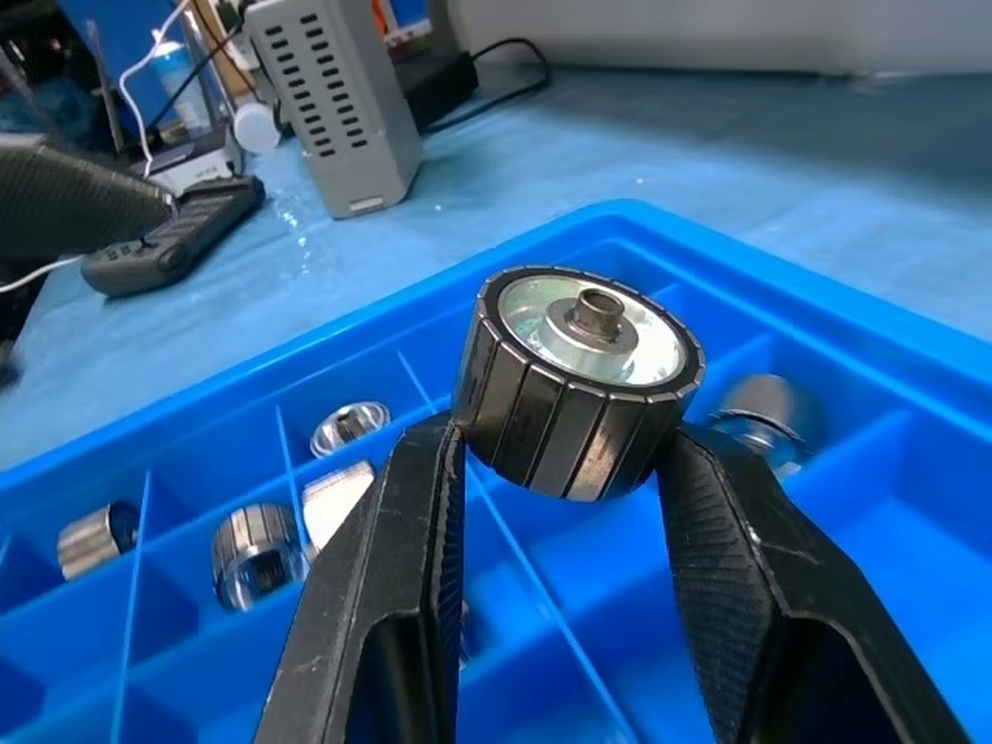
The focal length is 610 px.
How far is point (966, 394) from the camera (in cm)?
14.7
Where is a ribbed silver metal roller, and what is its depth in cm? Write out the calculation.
Position in the image: (580, 372)
Opposite edges: (467, 343), (673, 426)
Size in the image = sqrt((673 - 467)**2 + (426 - 343)**2) = 222 px
Real size ~ 3.2 cm
Depth = focal length * real size / size in the image = 610 * 3.2 / 222 = 8.8 cm
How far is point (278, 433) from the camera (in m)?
0.25
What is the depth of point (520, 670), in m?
0.14
